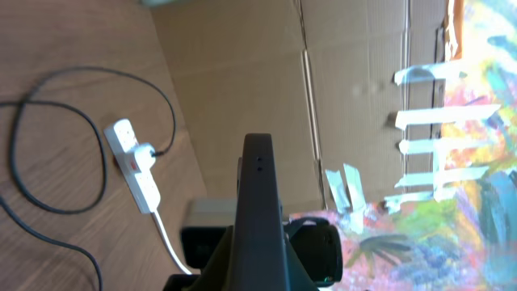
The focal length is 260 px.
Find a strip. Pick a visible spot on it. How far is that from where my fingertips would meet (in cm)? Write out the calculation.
Where the fingertips would meet: at (256, 238), depth ≈ 9.5 cm
Strip: at (455, 113), depth ≈ 86.6 cm
Forward = object depth - fingertip depth = 86.6 - 9.5 = 77.1 cm
Right of the fingertips ≈ 65.3 cm
Down from the fingertips ≈ -14.2 cm
Straight-line distance = sqrt(forward^2 + right^2 + down^2) = sqrt(77.1^2 + 65.3^2 + (-14.2)^2) = 102.0 cm
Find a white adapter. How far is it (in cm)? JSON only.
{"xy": [133, 153], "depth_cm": 50.6}
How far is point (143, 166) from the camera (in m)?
0.518
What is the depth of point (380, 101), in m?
0.856
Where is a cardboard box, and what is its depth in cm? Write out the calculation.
Pixel: (284, 65)
Opposite edges: (181, 105), (432, 105)
Span in pixels = 432 - 181 = 251 px
Physical span ≈ 83.7 cm
Distance from the camera = focal length * physical span / span in pixels = 260 * 83.7 / 251 = 86.7 cm
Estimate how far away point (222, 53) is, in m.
0.817
